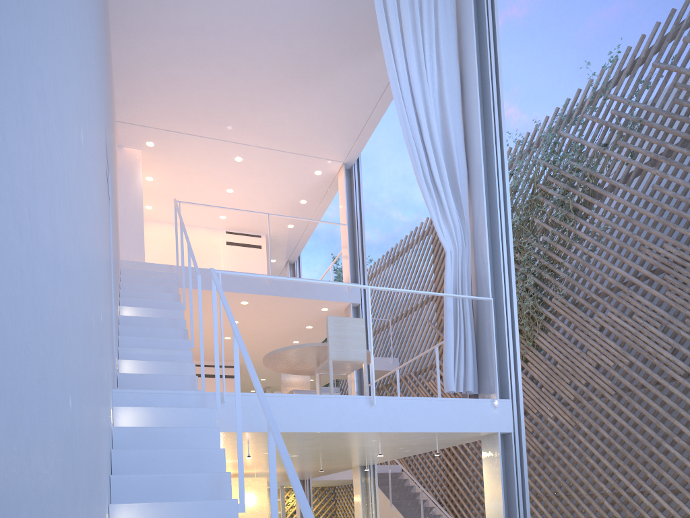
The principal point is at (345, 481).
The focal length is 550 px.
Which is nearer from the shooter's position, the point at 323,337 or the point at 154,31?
the point at 154,31

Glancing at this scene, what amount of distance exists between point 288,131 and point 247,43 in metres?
0.81

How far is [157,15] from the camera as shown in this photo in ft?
10.3

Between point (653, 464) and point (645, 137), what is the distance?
90.0 inches

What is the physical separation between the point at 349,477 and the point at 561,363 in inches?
110

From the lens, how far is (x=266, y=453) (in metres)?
3.17

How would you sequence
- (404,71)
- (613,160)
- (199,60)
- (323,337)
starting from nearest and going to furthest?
(404,71) → (199,60) → (613,160) → (323,337)

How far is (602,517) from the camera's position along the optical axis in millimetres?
4346

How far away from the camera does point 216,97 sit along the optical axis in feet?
12.4

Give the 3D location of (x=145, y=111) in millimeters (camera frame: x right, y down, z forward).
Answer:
(-1395, -2594, 3885)

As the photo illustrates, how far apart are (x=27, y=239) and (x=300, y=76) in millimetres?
3979

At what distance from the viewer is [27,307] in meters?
0.49

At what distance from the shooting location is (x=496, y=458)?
273 cm

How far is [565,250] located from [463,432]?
9.16 feet

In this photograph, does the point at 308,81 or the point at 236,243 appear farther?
the point at 236,243

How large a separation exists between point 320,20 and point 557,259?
250 cm

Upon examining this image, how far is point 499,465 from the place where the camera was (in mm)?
2711

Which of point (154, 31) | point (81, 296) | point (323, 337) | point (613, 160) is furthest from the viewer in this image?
point (323, 337)

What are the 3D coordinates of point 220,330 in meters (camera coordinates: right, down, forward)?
(-1.13, -1.38, 5.03)

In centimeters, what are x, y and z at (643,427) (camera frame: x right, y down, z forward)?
(213, -39, 395)

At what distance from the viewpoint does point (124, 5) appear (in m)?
3.07

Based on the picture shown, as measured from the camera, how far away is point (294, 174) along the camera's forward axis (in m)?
4.70

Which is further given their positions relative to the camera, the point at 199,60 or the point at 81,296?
the point at 199,60
